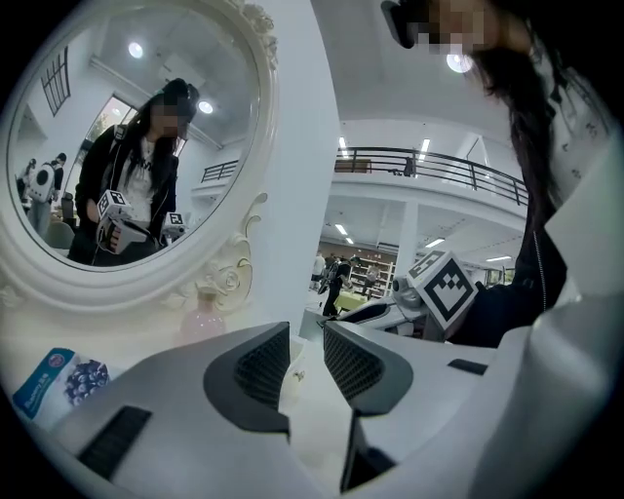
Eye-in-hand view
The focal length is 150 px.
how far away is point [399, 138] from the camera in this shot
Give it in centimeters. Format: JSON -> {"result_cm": 331.0}
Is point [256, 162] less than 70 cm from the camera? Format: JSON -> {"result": true}
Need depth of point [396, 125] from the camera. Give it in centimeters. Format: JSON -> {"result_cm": 322.1}
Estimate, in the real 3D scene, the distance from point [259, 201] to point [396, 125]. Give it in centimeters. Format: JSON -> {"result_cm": 532.8}
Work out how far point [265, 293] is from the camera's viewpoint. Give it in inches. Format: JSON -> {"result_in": 18.3}
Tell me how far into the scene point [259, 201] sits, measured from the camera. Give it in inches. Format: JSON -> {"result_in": 13.6}
